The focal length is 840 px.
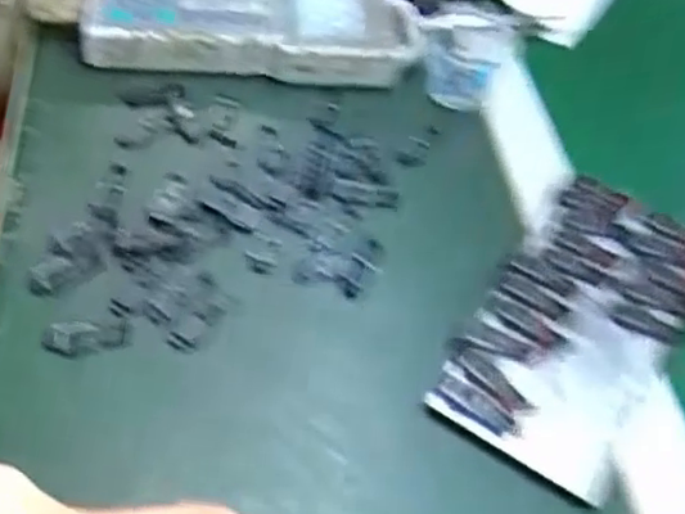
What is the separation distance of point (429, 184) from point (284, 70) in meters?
0.12

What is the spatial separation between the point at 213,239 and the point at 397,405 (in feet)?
0.43

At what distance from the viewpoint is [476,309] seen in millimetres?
445

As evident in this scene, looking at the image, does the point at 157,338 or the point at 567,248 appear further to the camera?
the point at 567,248

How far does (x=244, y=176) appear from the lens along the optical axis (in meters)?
0.48

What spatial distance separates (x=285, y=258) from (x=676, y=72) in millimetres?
643

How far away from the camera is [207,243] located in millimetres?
448

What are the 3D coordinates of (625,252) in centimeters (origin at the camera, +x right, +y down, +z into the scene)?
(15.3, -0.4, 49.6)

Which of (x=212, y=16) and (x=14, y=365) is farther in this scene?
(x=212, y=16)

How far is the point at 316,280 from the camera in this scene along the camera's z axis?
448 millimetres

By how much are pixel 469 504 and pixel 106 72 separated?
332 millimetres

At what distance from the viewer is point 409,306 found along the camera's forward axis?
0.44m

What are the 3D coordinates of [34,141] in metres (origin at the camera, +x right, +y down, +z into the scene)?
(-0.181, -0.067, 0.474)

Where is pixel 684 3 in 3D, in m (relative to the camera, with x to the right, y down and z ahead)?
(0.342, -0.259, 0.903)

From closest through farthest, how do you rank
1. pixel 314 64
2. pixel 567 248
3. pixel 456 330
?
pixel 456 330 < pixel 567 248 < pixel 314 64

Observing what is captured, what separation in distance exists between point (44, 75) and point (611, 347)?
367mm

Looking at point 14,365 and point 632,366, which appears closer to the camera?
point 14,365

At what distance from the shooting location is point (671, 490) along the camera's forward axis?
41.7 centimetres

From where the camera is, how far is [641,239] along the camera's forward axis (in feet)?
1.65

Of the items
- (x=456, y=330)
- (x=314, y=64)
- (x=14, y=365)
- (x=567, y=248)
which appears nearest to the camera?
(x=14, y=365)

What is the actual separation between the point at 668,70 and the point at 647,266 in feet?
1.71

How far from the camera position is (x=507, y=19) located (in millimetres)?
612
